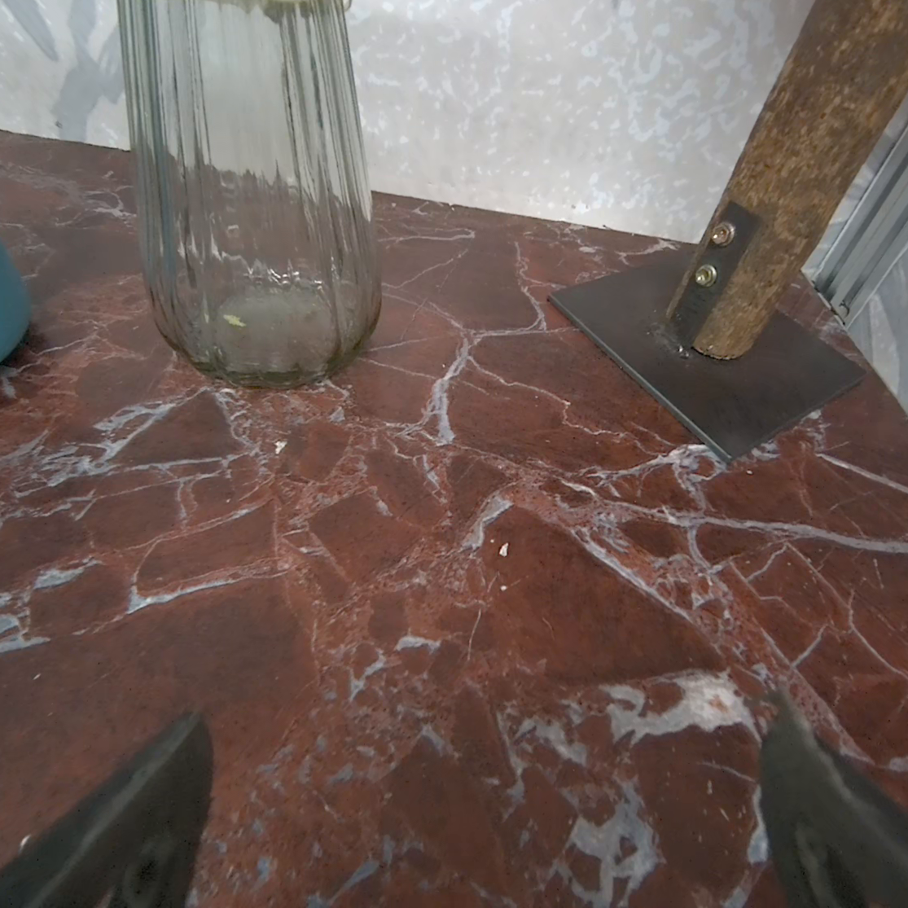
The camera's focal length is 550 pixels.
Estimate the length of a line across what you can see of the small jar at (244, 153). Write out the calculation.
Real size ≈ 8.2 cm
Opposite edges: (136, 165), (362, 141)
Size in pixels = √((362 - 136)² + (165 - 141)²) = 227 px
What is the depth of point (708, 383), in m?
0.309
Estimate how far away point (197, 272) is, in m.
0.220
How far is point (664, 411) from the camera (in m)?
0.292
